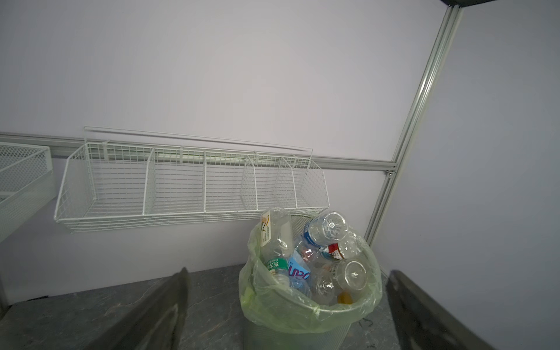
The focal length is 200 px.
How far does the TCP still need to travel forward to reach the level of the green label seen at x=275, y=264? Around 19 cm
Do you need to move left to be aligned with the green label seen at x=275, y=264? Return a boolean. True
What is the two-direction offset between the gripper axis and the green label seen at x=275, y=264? Left 1 cm, down 21 cm
